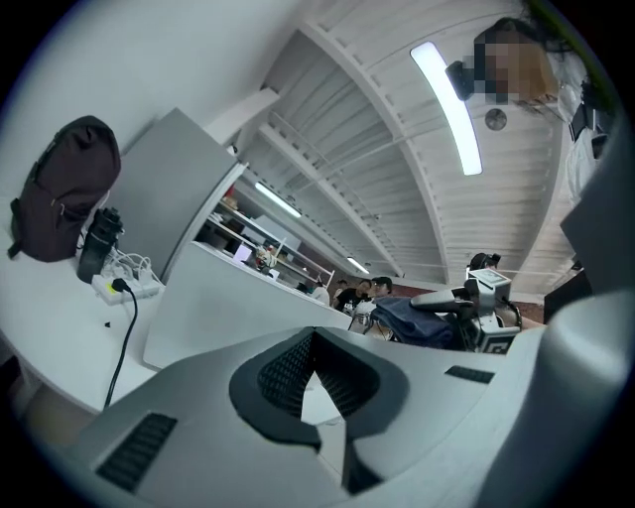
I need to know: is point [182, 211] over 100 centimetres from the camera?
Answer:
No.
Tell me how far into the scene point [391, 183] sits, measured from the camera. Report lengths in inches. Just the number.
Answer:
79.8
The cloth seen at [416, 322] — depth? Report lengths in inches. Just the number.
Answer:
7.1
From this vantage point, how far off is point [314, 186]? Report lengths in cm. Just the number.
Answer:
286.1
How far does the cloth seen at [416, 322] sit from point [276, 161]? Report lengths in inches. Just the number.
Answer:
125.7
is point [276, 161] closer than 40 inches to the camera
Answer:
No.
